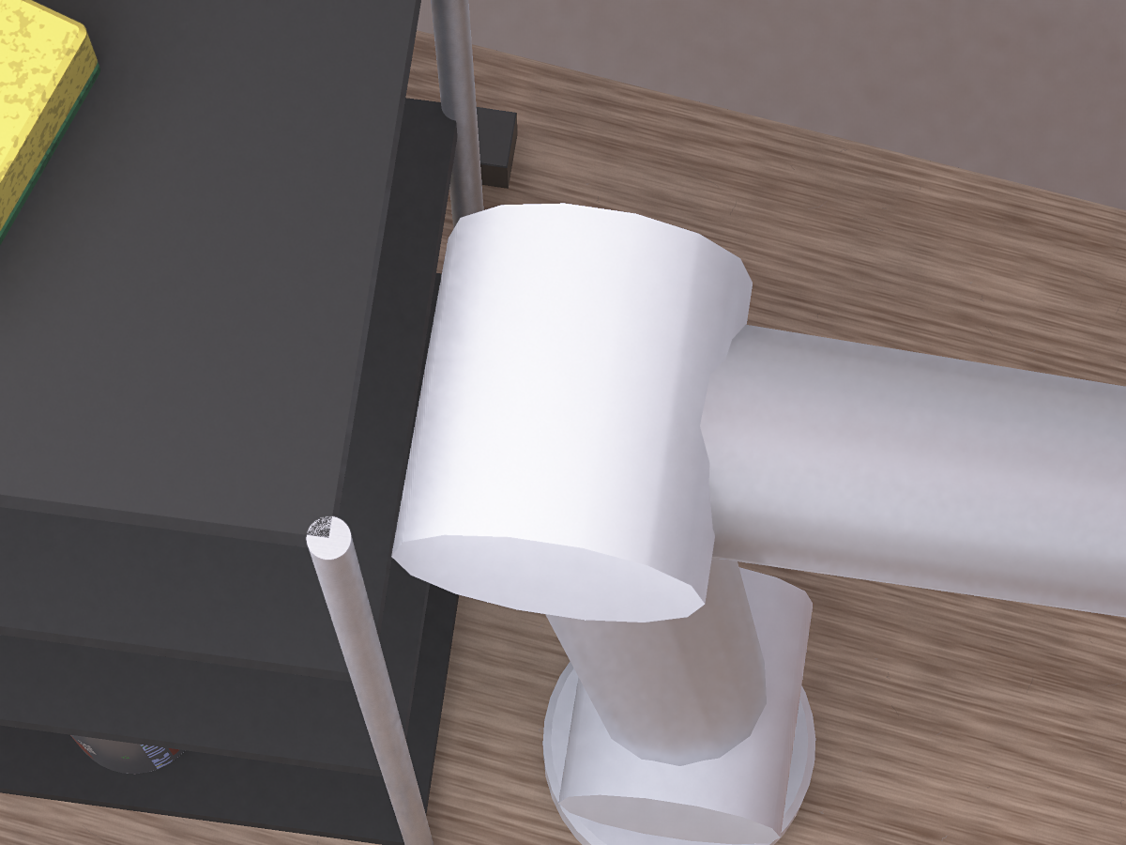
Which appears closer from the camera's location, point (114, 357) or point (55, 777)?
point (114, 357)

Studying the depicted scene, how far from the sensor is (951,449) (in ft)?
3.33

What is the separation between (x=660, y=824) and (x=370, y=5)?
56.1 cm

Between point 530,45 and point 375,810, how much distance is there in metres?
0.89

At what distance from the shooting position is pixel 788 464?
3.287 ft

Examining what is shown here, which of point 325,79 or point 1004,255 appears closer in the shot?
point 325,79

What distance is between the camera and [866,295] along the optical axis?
163.1cm

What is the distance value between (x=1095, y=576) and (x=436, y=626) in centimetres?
58.2

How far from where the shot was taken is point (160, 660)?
1351mm

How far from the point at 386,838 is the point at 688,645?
38.8 centimetres

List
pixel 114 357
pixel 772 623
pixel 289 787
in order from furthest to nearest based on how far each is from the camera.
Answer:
pixel 289 787, pixel 772 623, pixel 114 357

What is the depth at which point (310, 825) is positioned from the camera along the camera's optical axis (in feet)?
5.04

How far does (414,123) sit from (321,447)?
0.913ft

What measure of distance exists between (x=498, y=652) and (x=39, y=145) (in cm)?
66.2

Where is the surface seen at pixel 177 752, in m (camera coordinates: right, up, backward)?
(-0.189, -0.162, -1.534)

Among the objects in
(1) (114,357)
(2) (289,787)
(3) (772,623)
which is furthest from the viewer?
(2) (289,787)

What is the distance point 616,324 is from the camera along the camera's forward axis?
0.98 metres

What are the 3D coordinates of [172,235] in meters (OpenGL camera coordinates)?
(-0.121, 0.058, -0.971)

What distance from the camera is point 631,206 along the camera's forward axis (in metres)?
1.65

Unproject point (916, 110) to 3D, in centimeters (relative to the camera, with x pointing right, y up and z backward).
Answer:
(25.0, 22.1, -221.1)

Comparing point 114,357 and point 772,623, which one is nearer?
point 114,357

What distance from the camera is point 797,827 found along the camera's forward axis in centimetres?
155.3

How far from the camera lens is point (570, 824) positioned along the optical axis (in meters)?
1.53
